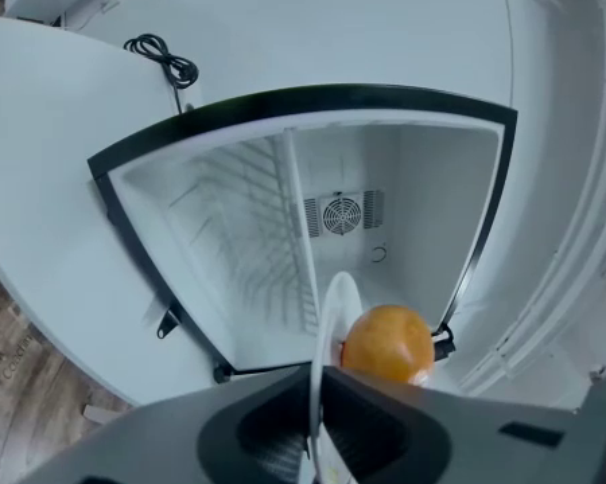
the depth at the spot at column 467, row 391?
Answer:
1.719 metres
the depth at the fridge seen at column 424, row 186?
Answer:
0.322 metres
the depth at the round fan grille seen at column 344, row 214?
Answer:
0.427 metres
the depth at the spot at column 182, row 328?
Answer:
0.286 metres
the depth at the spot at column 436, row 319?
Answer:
0.330 metres
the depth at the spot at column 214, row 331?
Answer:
0.298 metres
